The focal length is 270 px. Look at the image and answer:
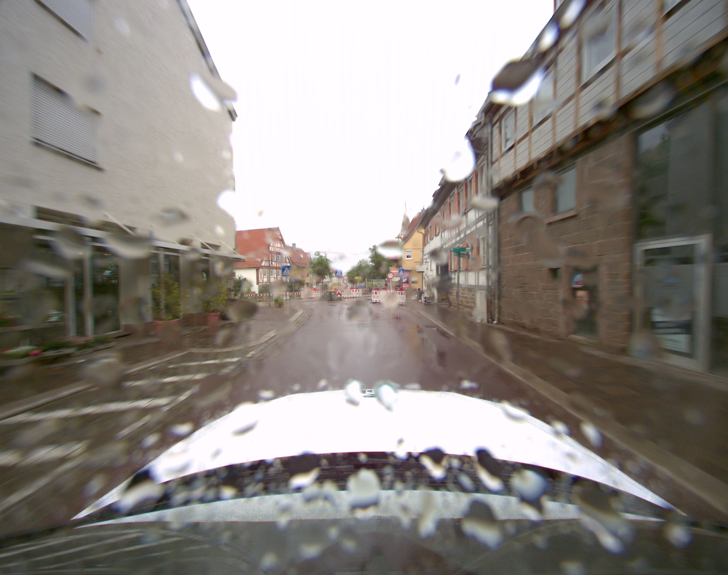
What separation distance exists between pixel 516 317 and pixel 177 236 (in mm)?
11788

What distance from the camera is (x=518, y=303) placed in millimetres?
8732

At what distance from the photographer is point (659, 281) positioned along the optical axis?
4.84 meters

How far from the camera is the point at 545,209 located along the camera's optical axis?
744 cm

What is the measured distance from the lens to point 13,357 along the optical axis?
450 cm

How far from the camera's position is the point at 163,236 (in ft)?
29.9

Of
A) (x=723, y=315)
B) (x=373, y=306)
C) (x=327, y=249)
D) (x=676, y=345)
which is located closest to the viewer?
(x=723, y=315)

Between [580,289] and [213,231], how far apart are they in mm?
12621

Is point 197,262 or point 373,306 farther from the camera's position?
point 373,306

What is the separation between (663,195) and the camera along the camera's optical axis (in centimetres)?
909

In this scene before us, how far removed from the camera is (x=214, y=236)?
1122cm

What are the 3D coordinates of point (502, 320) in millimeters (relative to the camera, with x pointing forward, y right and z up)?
(9648, 4724, -1208)

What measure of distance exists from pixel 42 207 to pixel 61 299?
225 centimetres

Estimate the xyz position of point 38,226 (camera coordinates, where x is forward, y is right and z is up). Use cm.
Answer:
(473, -573, 101)

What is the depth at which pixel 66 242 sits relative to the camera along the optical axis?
625 centimetres

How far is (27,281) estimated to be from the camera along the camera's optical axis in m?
5.17

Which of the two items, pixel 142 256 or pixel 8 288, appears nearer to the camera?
pixel 8 288

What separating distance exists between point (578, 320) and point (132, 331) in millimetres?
11793

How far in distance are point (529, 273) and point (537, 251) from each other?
27.5 inches

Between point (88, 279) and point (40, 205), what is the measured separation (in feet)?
6.49

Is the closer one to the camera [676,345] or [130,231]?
[676,345]

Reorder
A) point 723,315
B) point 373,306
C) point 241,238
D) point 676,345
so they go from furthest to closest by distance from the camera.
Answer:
point 241,238 > point 373,306 > point 676,345 > point 723,315

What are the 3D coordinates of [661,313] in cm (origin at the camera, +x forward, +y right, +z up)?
(481, 516, -48)
